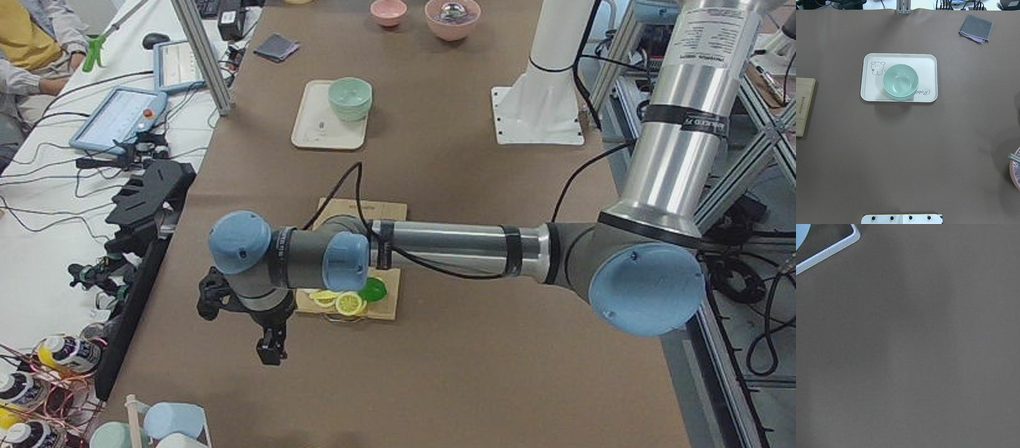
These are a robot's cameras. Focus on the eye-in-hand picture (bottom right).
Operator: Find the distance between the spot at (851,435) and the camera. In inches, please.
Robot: I'd estimate 14.5 in.
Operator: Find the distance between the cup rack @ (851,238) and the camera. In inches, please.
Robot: I'd estimate 14.7 in.
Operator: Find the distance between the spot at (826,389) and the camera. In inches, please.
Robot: I'd estimate 14.7 in.
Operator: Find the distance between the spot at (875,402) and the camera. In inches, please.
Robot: I'd estimate 14.4 in.
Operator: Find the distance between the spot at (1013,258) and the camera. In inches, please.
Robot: I'd estimate 14.1 in.
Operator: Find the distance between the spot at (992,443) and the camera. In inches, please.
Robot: I'd estimate 13.7 in.
